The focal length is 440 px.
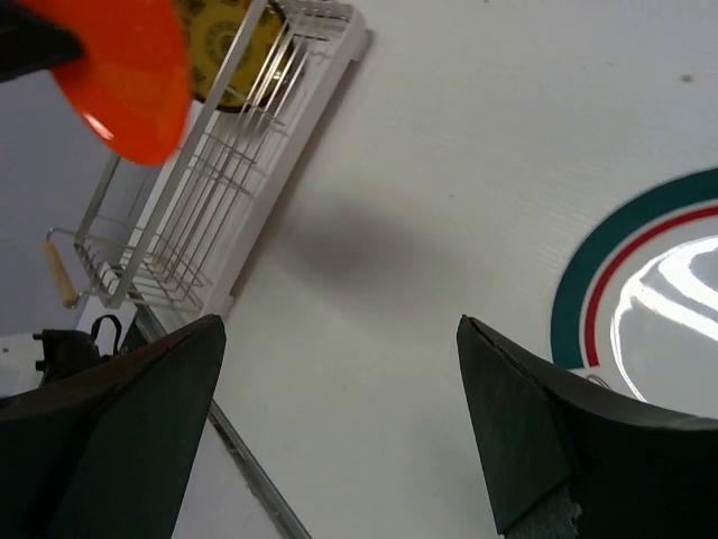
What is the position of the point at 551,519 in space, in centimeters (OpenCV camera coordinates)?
(3.5, 4.4, 7.9)

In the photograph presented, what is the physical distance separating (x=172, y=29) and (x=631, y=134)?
31.5 cm

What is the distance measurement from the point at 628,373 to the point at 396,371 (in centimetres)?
18.4

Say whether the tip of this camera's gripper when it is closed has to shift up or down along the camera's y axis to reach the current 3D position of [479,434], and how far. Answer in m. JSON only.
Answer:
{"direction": "down", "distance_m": 0.028}

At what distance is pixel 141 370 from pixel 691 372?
11.54 inches

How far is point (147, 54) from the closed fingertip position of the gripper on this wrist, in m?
0.22

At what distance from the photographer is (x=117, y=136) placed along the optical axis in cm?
28.1

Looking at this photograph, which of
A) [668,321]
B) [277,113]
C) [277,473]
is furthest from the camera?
[277,113]

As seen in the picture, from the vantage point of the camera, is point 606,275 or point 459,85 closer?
point 606,275

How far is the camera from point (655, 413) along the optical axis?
70mm

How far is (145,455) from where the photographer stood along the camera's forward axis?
0.10m

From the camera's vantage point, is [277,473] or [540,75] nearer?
[540,75]

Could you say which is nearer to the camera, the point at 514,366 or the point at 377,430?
the point at 514,366

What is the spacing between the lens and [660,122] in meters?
0.31

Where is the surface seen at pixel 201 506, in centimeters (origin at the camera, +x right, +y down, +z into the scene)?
(-18.5, 27.0, 51.1)

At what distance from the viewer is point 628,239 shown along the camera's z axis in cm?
28.2

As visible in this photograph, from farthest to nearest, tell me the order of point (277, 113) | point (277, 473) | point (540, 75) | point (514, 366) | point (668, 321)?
point (277, 113) → point (277, 473) → point (540, 75) → point (668, 321) → point (514, 366)

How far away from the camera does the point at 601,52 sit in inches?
13.48

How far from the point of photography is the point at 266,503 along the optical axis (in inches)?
17.82

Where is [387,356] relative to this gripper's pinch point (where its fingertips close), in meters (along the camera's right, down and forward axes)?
(0.032, 0.057, 0.255)

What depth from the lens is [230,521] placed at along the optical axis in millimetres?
476

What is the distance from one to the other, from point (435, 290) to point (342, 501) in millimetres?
210

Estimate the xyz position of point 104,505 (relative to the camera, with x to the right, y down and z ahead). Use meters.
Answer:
(-0.047, 0.042, 0.080)

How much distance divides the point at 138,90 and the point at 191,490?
46.0 cm

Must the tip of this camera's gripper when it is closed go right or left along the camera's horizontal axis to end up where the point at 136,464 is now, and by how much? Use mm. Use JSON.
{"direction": "left", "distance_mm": 40}

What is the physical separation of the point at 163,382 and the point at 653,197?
11.61 inches

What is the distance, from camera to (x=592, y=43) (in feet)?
1.14
